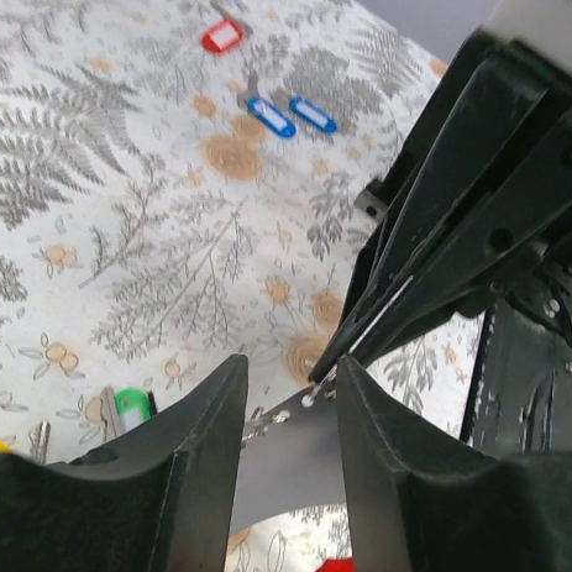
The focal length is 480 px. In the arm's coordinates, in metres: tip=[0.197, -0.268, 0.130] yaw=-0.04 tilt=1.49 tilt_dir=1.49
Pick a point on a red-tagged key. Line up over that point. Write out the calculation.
Red-tagged key: pixel (225, 36)
Spot straight below the gripper: (198, 466)
Offset right in the picture ≈ -0.024 m, after correcting for the viewing angle (in raw pixels, the point is right of the landing spot)
Offset up in the picture ≈ 0.373 m
Picture right, in the arm's axes = (cos(yaw), sin(yaw)) = (cos(-0.04), sin(-0.04)) = (0.999, -0.040)
Picture up, in the arm's axes = (-sin(yaw), cos(yaw)) = (0.040, 0.999)
Move = offset right * picture right + offset up * picture up = -0.024 * (0.999, -0.040) + 0.373 * (0.040, 0.999) = (-0.009, 0.374) m
Target = tip + move = (0.197, -0.268) + (-0.009, 0.374) = (0.188, 0.106) m
Length of the move = sqrt((-0.009)^2 + 0.374^2) = 0.374 m
Lined up to begin with (within 0.02 m)? 0.374 >= 0.02, so no
